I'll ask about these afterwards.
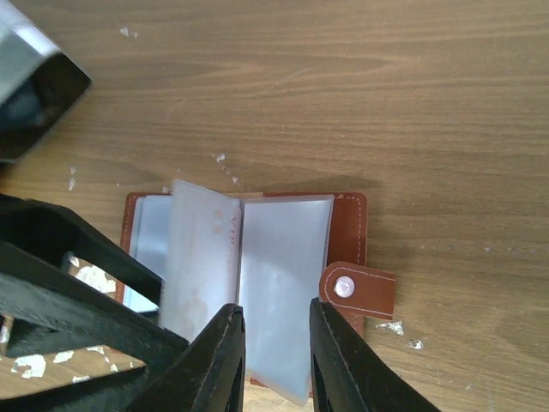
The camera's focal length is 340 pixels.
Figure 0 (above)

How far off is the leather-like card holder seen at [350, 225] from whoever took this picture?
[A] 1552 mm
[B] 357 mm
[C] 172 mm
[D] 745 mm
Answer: C
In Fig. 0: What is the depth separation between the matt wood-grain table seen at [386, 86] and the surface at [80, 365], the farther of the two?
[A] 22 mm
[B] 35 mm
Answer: B
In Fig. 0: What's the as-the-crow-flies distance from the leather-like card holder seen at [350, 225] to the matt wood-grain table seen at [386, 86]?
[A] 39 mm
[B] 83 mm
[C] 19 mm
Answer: B
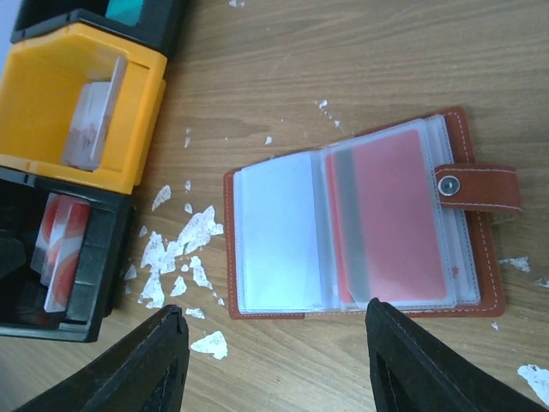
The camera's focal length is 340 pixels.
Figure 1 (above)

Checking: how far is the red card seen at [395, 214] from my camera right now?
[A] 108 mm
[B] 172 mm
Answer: B
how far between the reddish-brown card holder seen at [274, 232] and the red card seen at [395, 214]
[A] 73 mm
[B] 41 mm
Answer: A
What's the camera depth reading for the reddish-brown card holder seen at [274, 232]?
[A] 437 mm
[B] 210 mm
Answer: B
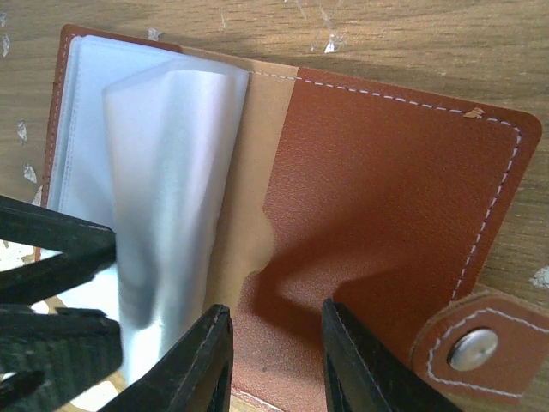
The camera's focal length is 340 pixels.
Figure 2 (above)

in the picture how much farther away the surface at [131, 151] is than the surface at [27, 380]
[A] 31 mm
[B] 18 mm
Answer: A
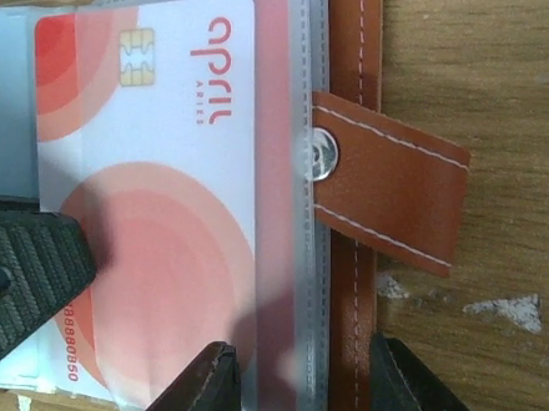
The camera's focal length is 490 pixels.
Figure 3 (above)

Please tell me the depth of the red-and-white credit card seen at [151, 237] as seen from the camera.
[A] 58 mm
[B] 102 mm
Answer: B
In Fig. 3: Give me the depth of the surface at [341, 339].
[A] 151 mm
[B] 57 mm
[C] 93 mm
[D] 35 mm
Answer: C
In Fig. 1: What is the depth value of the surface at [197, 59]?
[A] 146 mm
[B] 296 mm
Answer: B
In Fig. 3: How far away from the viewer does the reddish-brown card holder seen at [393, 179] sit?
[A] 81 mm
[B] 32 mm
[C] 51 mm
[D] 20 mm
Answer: A
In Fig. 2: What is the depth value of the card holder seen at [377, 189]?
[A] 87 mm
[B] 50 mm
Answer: A
